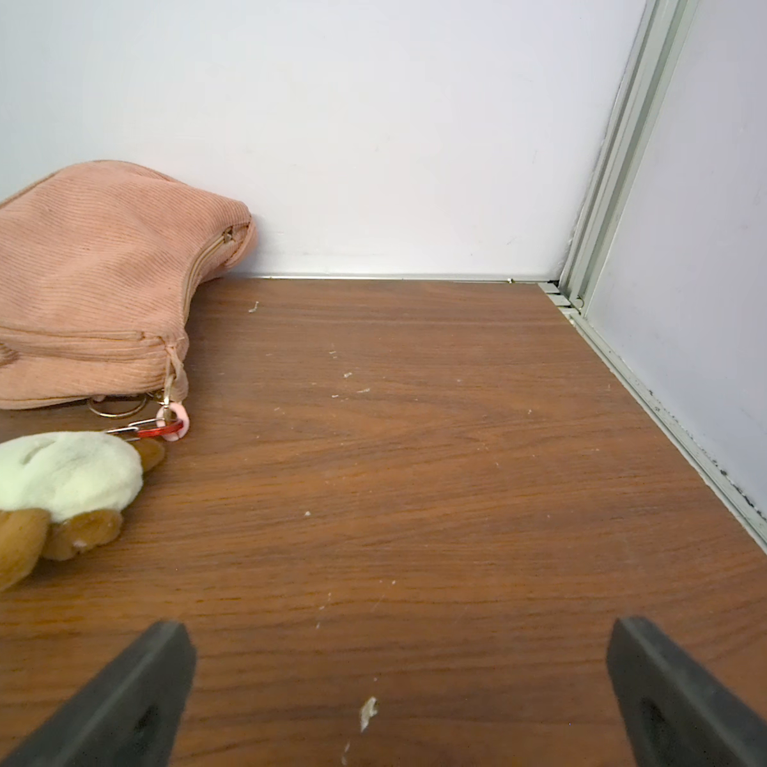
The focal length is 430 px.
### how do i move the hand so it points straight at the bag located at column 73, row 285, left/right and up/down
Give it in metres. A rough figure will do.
0.21 metres left; 0.02 metres up

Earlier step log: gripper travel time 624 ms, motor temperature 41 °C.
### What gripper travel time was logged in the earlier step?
624 ms

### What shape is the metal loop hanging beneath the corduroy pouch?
It is a round ring.

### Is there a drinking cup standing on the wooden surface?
No, there isn't one.

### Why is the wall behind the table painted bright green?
It isn't green; it's white.

